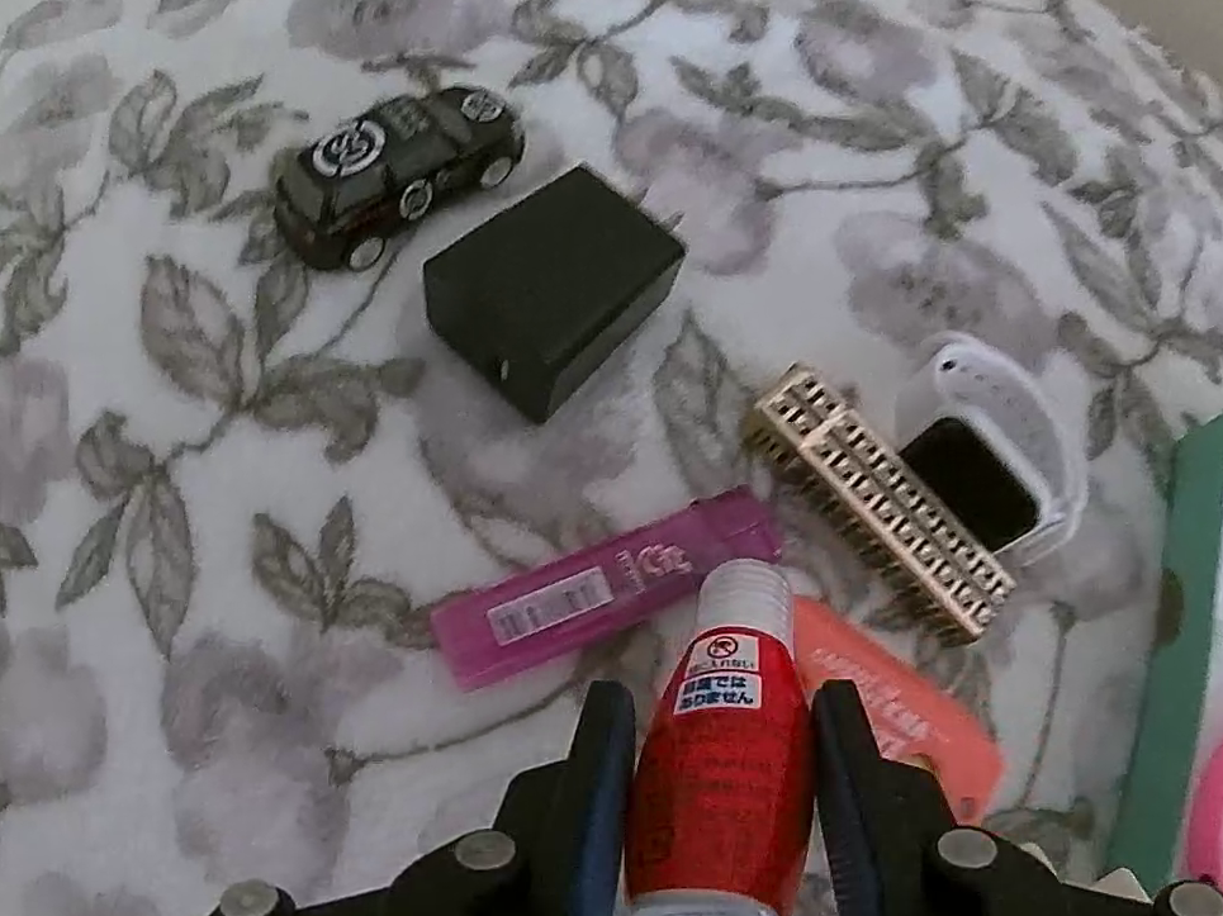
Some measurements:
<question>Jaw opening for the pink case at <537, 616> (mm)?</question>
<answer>19 mm</answer>
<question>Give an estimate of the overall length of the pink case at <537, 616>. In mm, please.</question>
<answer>81 mm</answer>
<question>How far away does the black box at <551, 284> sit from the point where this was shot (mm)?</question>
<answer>165 mm</answer>
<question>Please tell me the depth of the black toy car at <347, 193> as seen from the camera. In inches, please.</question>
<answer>6.5 in</answer>
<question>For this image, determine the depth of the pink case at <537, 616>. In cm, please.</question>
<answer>16.1 cm</answer>
